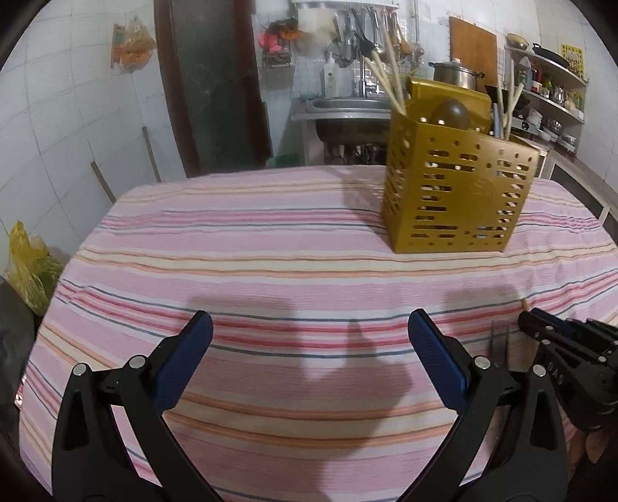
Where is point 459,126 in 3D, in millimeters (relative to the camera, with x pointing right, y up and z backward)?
(149, 118, -180)

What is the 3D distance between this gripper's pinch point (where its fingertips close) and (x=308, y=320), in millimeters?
50

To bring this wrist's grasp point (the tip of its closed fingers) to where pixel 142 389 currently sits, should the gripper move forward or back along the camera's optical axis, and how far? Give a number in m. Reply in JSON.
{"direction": "back", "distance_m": 0.083}

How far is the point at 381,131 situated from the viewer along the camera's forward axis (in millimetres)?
901

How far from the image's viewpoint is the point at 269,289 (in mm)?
198

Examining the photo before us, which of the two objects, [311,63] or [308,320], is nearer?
[308,320]

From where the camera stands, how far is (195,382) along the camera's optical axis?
0.447 ft

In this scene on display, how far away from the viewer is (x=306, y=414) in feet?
0.401

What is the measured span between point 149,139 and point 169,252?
1599 millimetres

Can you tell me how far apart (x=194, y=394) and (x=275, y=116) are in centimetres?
145.5

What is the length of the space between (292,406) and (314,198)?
23.8 centimetres

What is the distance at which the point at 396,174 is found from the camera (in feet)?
0.668

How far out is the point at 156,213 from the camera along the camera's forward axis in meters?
0.299

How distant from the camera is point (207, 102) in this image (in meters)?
1.194

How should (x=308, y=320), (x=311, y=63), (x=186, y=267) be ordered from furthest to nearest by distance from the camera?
1. (x=311, y=63)
2. (x=186, y=267)
3. (x=308, y=320)

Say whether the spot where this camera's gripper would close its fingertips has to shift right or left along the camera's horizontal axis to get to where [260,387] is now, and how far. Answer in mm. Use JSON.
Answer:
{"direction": "left", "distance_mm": 32}

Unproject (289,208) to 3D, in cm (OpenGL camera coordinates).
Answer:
(-2.4, 4.5, -28.4)

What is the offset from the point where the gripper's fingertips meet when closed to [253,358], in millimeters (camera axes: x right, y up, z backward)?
(-39, -45, -22)

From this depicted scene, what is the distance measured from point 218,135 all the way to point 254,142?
0.249m

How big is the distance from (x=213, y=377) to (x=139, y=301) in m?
0.116

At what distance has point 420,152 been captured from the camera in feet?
0.515

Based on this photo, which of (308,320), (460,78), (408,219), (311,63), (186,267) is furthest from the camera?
(311,63)

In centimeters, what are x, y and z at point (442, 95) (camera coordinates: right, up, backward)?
(13.6, 15.4, -18.0)

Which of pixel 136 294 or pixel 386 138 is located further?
pixel 386 138

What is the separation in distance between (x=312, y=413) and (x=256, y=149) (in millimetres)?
1534

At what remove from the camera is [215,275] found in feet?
0.695
